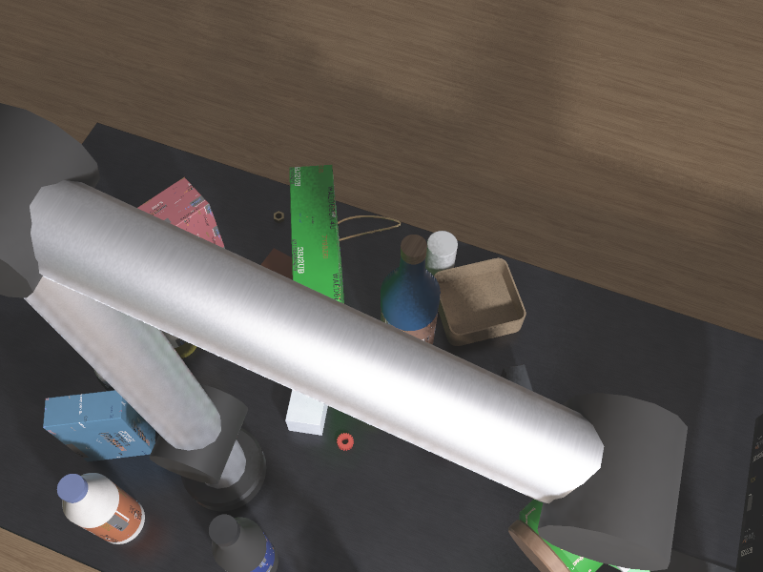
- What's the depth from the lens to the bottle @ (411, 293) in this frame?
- 93.4 centimetres
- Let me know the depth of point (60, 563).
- 177.8 centimetres
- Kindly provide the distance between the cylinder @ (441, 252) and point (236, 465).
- 42.0 centimetres
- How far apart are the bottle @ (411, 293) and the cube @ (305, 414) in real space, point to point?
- 24.4 centimetres
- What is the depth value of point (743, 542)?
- 88.3 centimetres
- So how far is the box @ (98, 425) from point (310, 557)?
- 31.9 centimetres
